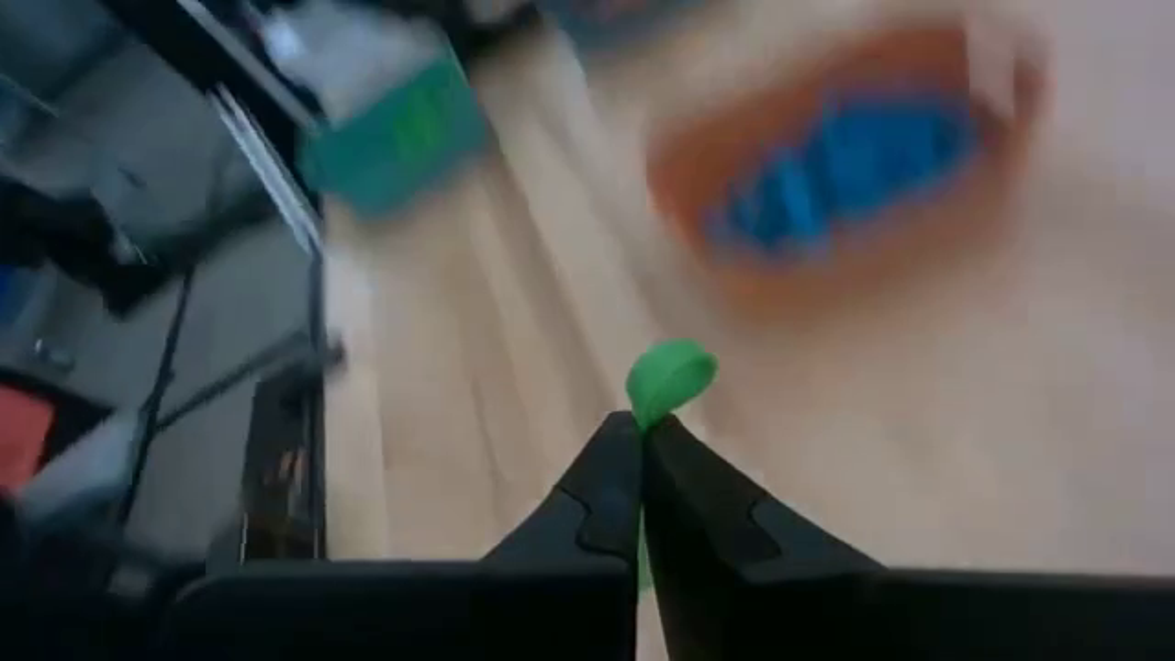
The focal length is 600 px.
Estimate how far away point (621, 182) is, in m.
0.388
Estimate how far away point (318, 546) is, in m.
0.323
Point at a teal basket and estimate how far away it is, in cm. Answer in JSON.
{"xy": [357, 158], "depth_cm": 54.0}
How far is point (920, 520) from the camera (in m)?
0.210
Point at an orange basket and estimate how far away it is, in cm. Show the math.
Position in the image: (920, 54)
Opposite edges: (818, 59), (910, 265)
Apparent size = sqrt((910 - 818)^2 + (265 - 59)^2) = 226 px
True size ≈ 11.0 cm
Distance from the camera = focal length * true size / apparent size = 600 * 11.0 / 226 = 29.2 cm
